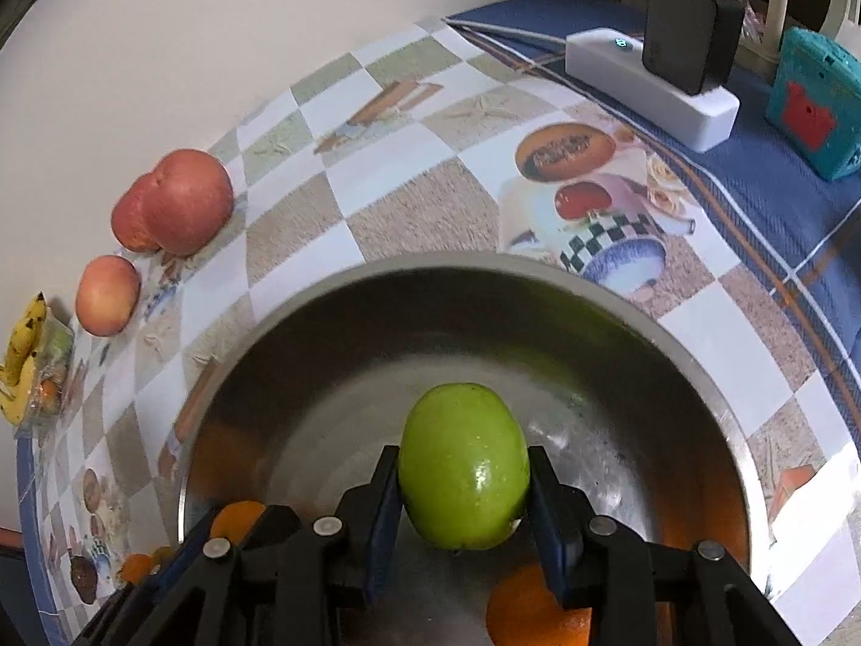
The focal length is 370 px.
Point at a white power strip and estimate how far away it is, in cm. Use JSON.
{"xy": [651, 84], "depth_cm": 14.5}
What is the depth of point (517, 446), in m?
0.101
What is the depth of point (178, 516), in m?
0.124
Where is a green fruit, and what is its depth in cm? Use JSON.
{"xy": [465, 465], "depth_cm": 9.3}
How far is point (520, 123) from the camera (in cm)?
16.8
